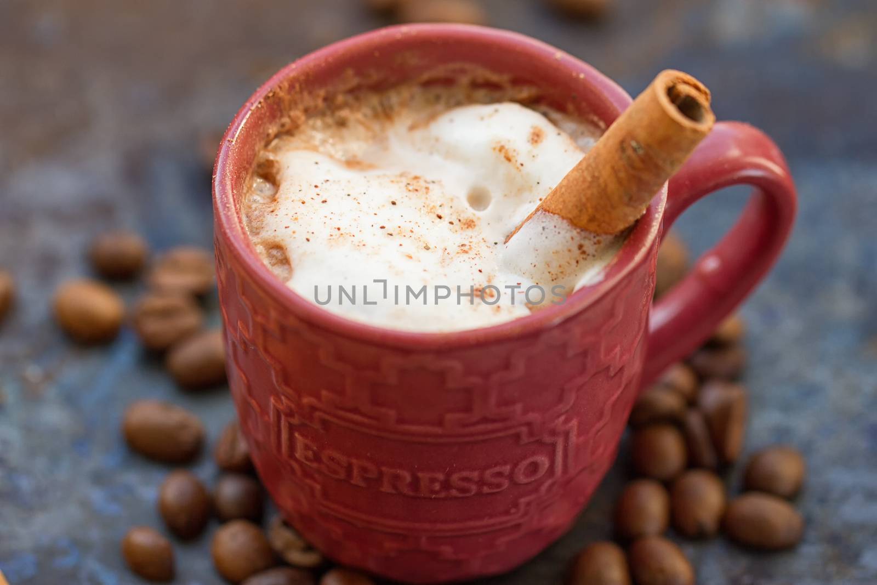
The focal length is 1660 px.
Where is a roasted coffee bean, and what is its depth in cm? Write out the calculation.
Position in the image: (162, 431)
Edge pixels: (124, 418), (201, 444)
Apparent size = sqrt((201 - 124)^2 + (444 - 418)^2) = 81 px
True size ≈ 1.3 cm
Distance = focal length * true size / apparent size = 1660 * 1.3 / 81 = 26.6 cm
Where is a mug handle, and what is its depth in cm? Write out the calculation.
Position in the image: (733, 248)
Edge pixels: (647, 385), (762, 132)
Apparent size = sqrt((762 - 647)^2 + (385 - 132)^2) = 278 px
True size ≈ 4.2 cm
Distance = focal length * true size / apparent size = 1660 * 4.2 / 278 = 25.1 cm
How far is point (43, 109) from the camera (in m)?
0.32
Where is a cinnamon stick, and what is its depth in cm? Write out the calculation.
Position in the image: (634, 157)
Edge pixels: (508, 239), (702, 85)
Apparent size = sqrt((702 - 508)^2 + (239 - 85)^2) = 248 px
True size ≈ 3.1 cm
Distance = focal length * true size / apparent size = 1660 * 3.1 / 248 = 20.8 cm
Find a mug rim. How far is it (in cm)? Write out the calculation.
Position in the image: (394, 336)
Edge pixels: (216, 196), (665, 199)
Apparent size = sqrt((665 - 216)^2 + (199 - 196)^2) = 449 px
True size ≈ 5.8 cm
Distance = focal length * true size / apparent size = 1660 * 5.8 / 449 = 21.4 cm
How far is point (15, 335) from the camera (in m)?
0.28
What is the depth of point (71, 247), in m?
0.30
